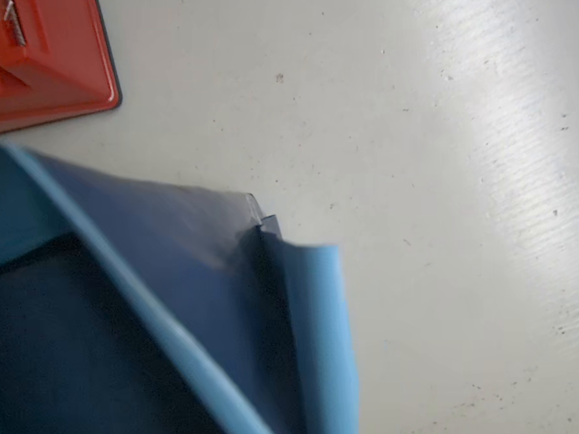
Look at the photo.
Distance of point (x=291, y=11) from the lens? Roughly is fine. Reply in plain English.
The range from the camera to point (x=291, y=11) is 25 cm.

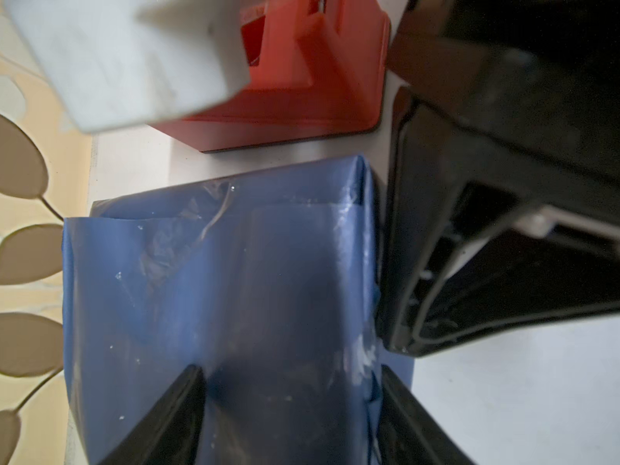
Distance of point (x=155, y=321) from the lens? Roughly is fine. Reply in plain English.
The range from the camera to point (x=155, y=321) is 11 cm.

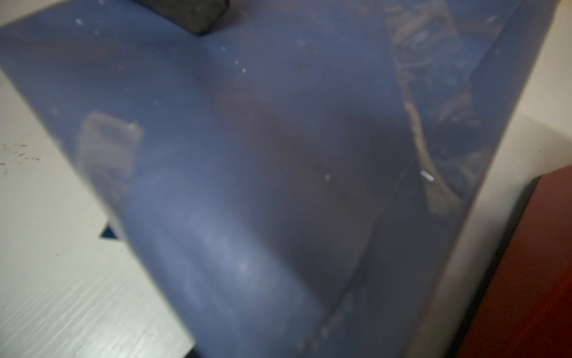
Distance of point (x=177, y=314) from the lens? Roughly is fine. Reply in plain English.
The range from the camera to point (x=177, y=314) is 9 cm.

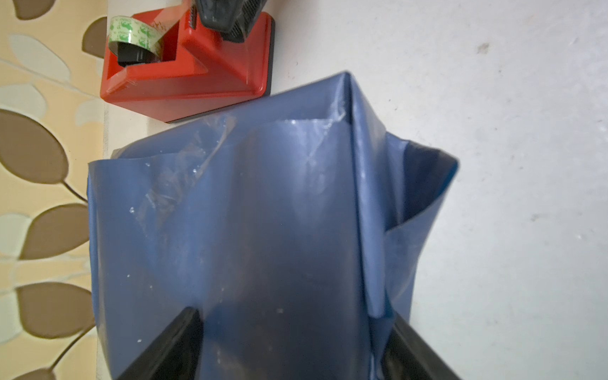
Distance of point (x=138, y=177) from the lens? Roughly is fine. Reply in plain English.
The range from the camera to point (x=138, y=177) is 12 cm.

